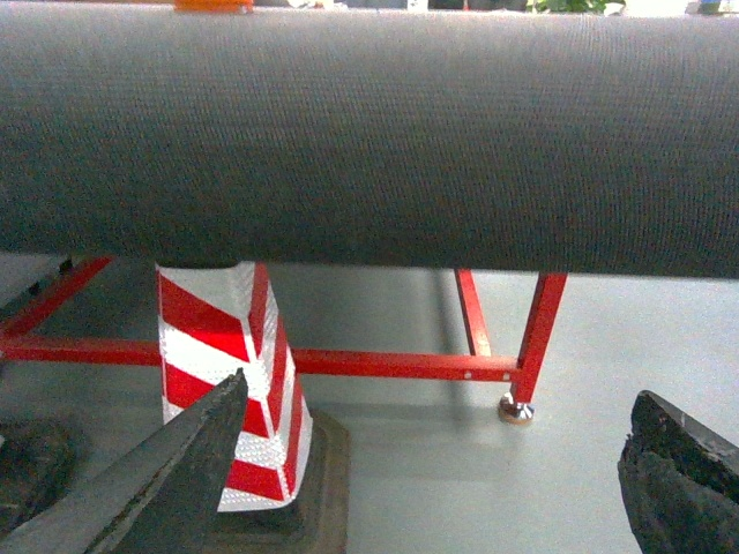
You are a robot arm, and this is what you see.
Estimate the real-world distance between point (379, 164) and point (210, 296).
49.7 centimetres

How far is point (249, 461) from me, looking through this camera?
70.3 centimetres

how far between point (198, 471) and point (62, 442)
105.9 centimetres

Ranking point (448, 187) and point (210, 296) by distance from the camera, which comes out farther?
point (210, 296)

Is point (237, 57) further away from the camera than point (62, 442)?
no

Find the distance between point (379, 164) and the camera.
14.3 centimetres

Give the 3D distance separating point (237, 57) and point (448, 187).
7.9 centimetres

